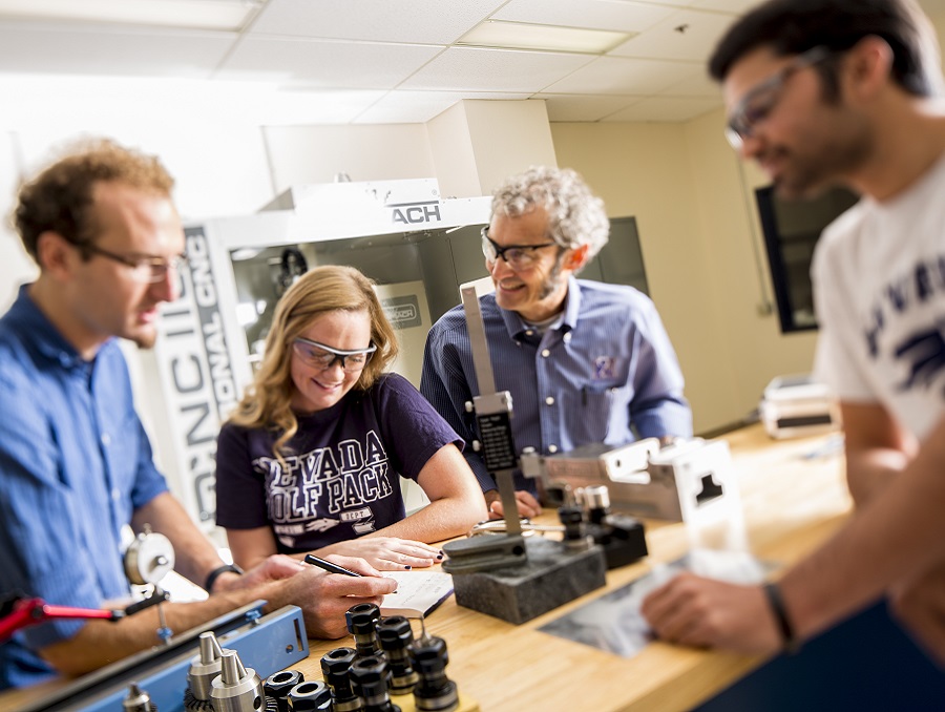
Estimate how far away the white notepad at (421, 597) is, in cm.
159.8
